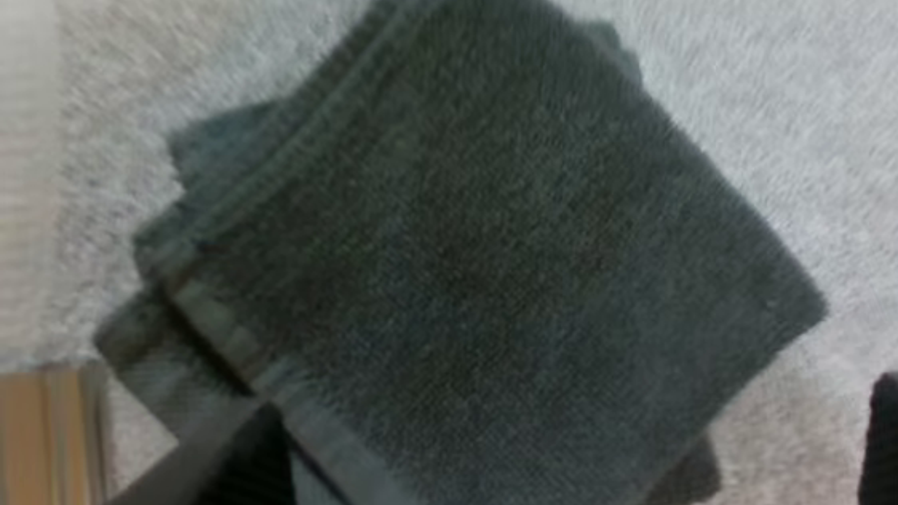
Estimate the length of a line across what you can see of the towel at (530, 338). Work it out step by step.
Actual size: about 14.1 cm
Endpoints: (300, 92), (658, 476)
Size in the image = sqrt((658 - 300)^2 + (476 - 92)^2) = 525 px
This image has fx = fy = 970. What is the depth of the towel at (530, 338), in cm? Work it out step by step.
Distance from the camera = focal length * actual size / size in the image = 970 * 14.1 / 525 = 26.1 cm
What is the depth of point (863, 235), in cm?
30.1
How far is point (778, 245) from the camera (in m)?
0.264
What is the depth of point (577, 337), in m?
0.262
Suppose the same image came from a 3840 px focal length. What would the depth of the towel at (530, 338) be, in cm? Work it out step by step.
Distance from the camera = focal length * actual size / size in the image = 3840 * 14.1 / 525 = 103.1 cm
